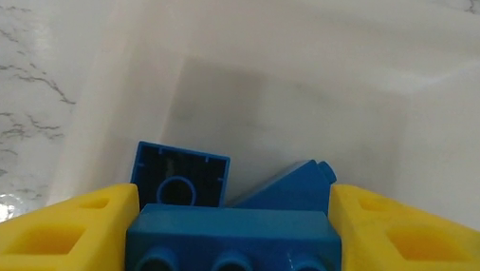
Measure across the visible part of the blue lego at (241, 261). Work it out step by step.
Physical size ≈ 4.4 cm
Endpoints: (125, 261), (340, 261)
Apparent size = 340 - 125 = 215 px
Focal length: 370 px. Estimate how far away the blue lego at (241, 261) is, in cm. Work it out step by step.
Distance = focal length * physical size / apparent size = 370 * 4.4 / 215 = 7.6 cm
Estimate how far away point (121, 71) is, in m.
0.098
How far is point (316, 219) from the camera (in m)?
0.085
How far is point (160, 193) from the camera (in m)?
0.124
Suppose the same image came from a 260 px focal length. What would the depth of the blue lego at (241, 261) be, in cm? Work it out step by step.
Distance = focal length * physical size / apparent size = 260 * 4.4 / 215 = 5.3 cm
